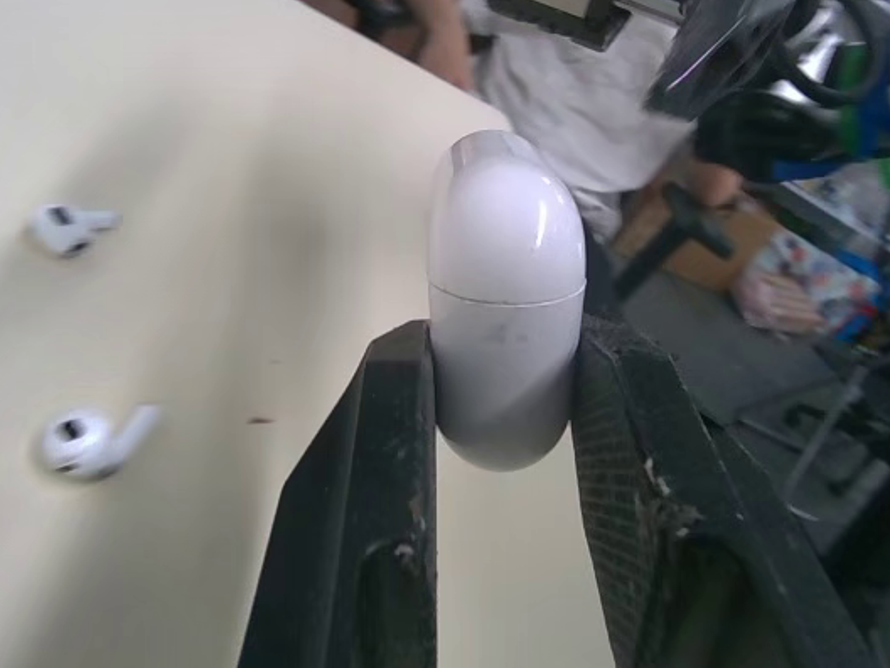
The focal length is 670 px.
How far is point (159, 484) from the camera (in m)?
0.166
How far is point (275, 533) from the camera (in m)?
0.061
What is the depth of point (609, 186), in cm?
106.9
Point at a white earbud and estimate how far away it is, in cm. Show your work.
Location: (81, 446)
Endpoints: (40, 446), (141, 440)
Size in pixels = sqrt((141 - 40)^2 + (446 - 440)^2) = 101 px
Real size: about 2.5 cm
Distance from the camera = focal length * real size / size in pixels = 670 * 2.5 / 101 = 16.6 cm
